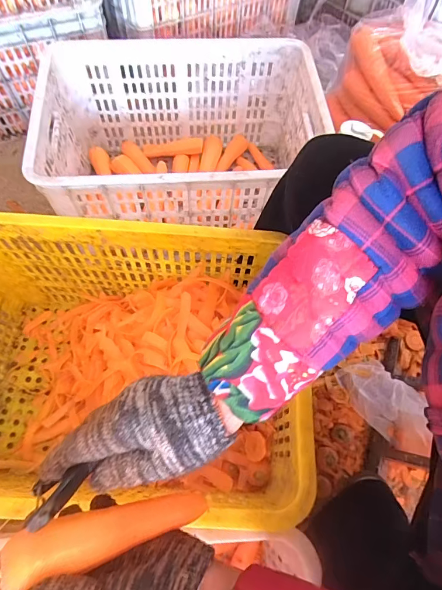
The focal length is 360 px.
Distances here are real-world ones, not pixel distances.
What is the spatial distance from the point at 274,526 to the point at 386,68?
84.6cm

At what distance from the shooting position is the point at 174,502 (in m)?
0.279

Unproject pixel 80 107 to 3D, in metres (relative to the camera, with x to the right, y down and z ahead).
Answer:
(-0.314, -0.417, 0.800)

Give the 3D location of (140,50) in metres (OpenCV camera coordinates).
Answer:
(-0.159, -0.483, 0.710)

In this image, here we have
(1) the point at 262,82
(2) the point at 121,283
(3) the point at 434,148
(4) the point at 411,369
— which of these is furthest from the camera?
(1) the point at 262,82

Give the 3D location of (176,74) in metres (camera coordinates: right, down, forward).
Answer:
(-0.095, -0.467, 0.761)

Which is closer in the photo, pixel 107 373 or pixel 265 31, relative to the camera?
pixel 107 373

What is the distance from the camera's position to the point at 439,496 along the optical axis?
0.277 meters

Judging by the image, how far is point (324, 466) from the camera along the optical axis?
0.653 metres

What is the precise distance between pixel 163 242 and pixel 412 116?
1.174ft

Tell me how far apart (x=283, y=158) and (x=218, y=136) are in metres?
0.176

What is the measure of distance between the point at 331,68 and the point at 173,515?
112.9cm

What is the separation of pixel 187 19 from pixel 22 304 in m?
0.790

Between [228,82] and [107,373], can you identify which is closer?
[107,373]

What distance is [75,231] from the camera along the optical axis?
0.509 meters

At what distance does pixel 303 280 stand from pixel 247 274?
356 millimetres

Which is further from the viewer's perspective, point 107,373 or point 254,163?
point 254,163

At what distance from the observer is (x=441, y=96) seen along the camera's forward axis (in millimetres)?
215

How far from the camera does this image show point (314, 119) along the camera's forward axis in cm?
67.5

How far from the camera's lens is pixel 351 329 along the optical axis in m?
0.255

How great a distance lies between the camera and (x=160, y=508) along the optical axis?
27.2 cm

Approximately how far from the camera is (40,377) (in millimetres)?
689

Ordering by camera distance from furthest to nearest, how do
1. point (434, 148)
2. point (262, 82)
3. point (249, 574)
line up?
point (262, 82) > point (249, 574) > point (434, 148)
